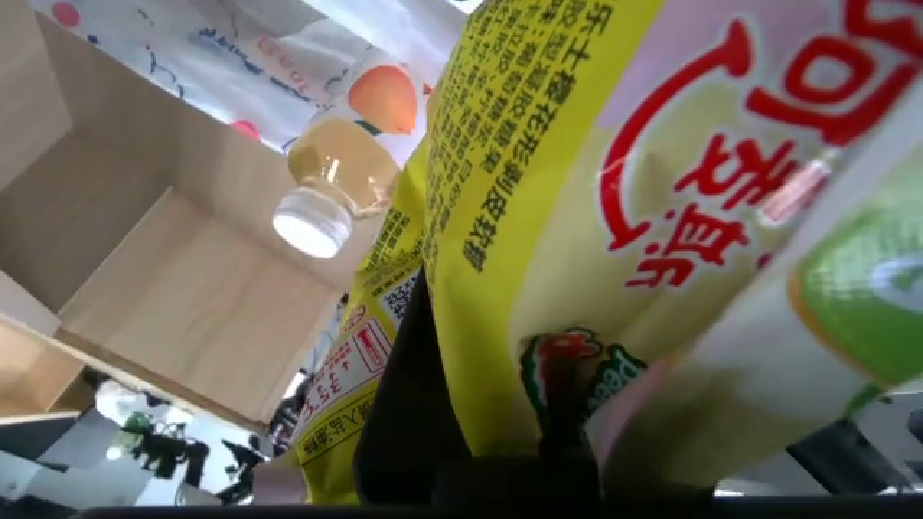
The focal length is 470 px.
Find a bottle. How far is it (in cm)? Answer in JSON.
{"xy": [351, 152], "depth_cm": 25.0}
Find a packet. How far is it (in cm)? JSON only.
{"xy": [600, 206], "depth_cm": 5.5}
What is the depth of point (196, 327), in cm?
69.2
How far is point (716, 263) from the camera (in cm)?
5.4
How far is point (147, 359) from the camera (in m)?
0.653
